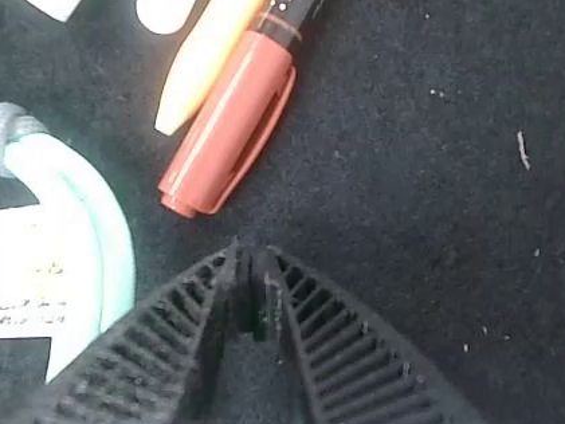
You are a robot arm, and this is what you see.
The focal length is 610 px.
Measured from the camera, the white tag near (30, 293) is 14.1 centimetres away.
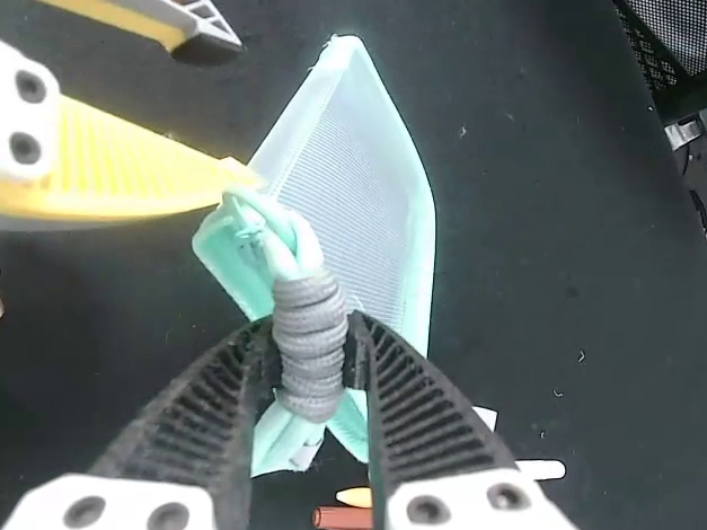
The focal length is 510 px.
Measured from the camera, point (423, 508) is 7.8 centimetres away.
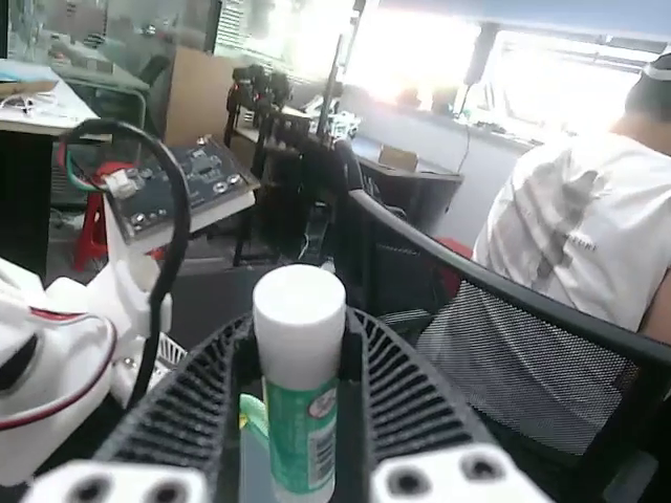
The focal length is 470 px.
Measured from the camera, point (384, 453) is 8.0 centimetres away.
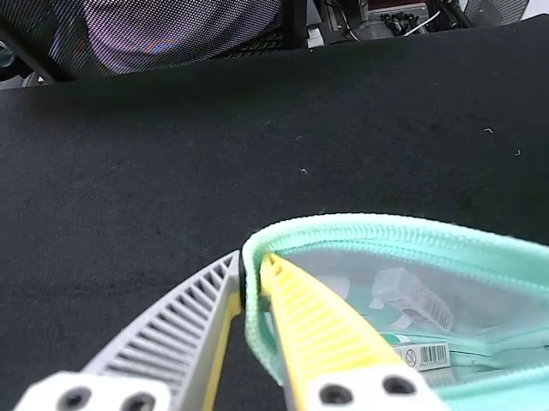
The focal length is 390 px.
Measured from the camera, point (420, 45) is 35.0 centimetres away.
